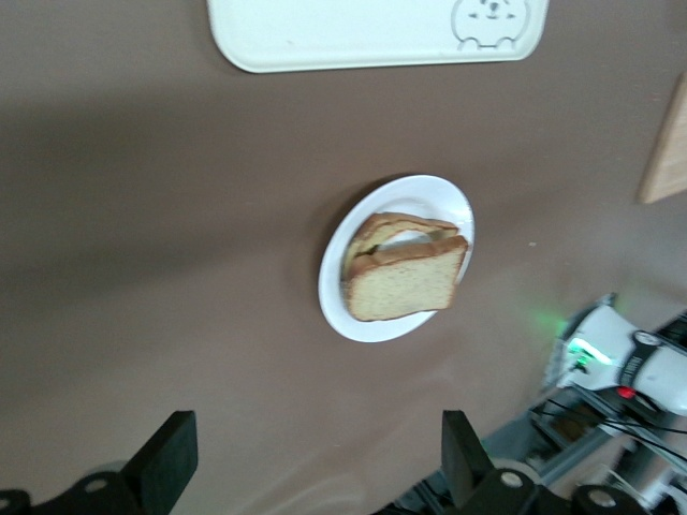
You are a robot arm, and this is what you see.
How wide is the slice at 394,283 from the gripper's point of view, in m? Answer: 0.137 m
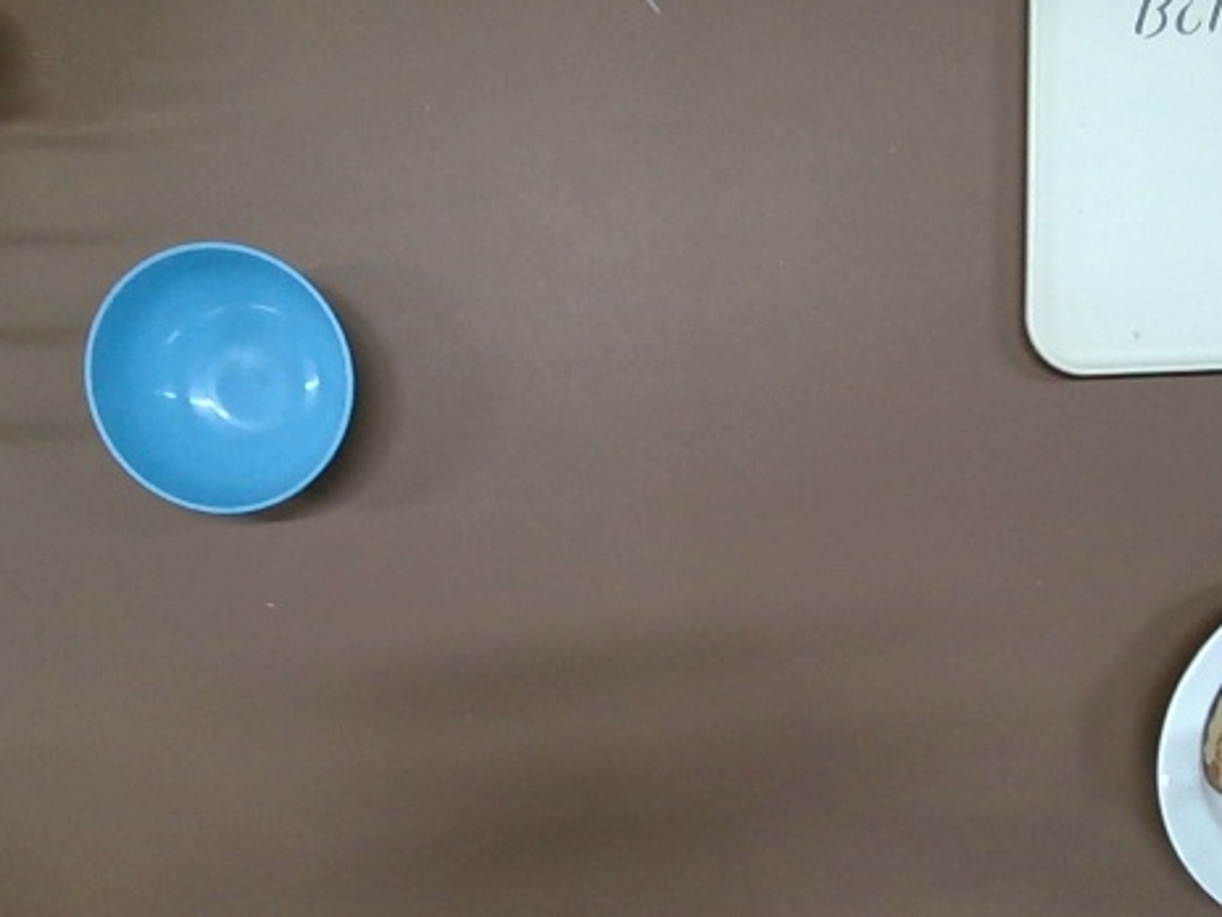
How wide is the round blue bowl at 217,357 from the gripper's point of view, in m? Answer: 0.131 m
